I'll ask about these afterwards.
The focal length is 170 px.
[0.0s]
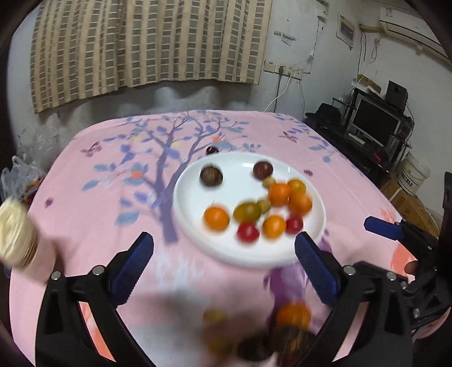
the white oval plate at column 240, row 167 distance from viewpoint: 36.2 cm.
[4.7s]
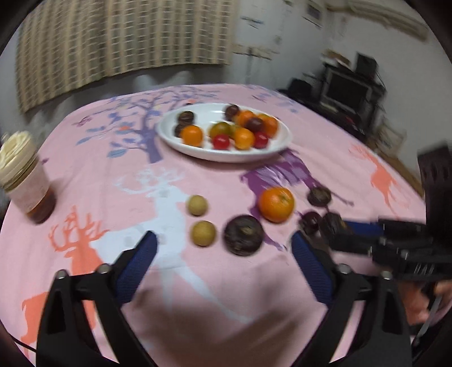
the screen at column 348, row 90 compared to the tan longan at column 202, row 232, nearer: The tan longan.
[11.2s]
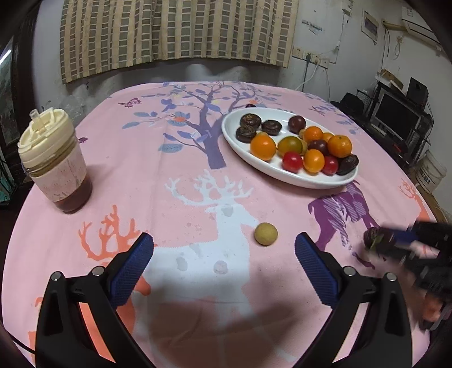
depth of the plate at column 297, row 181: 19.9 cm.
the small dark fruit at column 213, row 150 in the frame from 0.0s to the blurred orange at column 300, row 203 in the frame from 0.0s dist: 22.4 cm.
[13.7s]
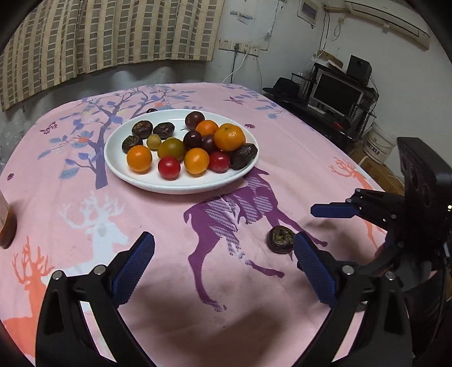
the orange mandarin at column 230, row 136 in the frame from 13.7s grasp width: 4.4 cm.
